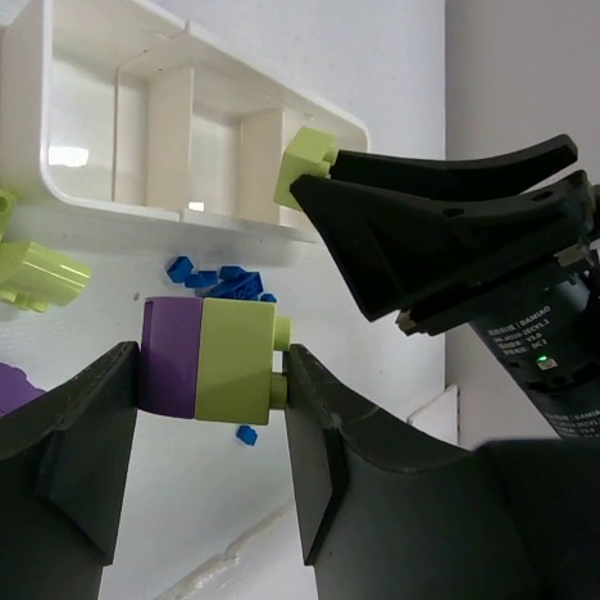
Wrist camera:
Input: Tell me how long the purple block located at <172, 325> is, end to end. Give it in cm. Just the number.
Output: 3
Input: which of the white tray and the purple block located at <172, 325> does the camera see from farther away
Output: white tray
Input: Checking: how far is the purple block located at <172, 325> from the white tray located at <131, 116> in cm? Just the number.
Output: 20
